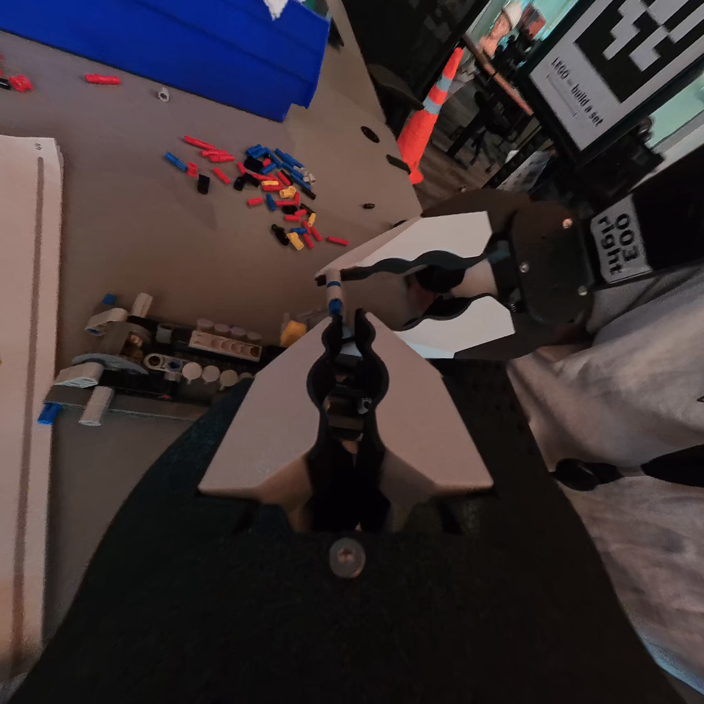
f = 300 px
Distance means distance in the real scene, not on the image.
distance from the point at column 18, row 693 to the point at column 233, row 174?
30.8 centimeters
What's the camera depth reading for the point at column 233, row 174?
26.3 centimeters
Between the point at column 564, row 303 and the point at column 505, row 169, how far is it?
64.2 centimeters
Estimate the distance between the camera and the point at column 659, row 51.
44.5 centimeters
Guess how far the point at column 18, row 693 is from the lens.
4.0 centimeters
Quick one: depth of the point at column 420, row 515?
5.8 centimeters
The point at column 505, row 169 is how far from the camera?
64.8 centimeters
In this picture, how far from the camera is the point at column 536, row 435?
30.7 centimeters
